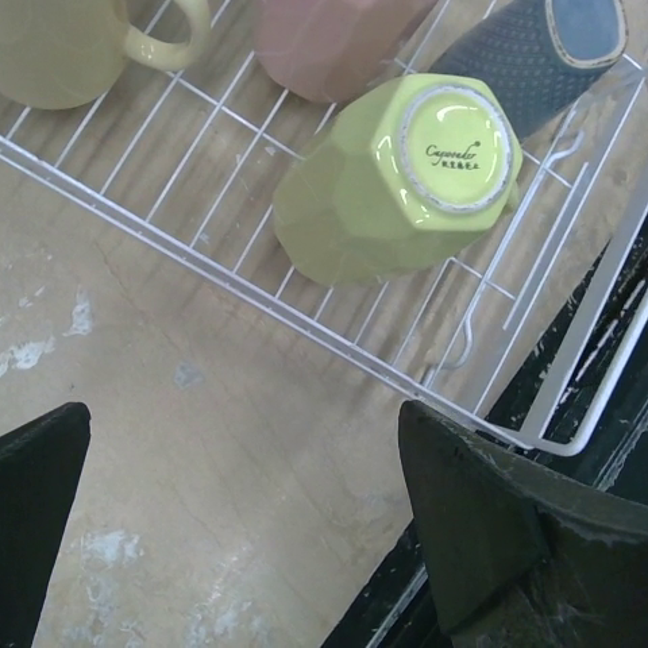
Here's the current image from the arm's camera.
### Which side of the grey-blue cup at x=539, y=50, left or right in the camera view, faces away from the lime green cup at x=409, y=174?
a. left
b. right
b. right

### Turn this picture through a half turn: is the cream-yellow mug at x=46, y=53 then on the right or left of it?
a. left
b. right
b. right

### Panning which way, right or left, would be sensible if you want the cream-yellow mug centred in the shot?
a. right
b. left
b. left

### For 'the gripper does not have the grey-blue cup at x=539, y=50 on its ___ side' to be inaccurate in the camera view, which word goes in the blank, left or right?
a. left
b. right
b. right

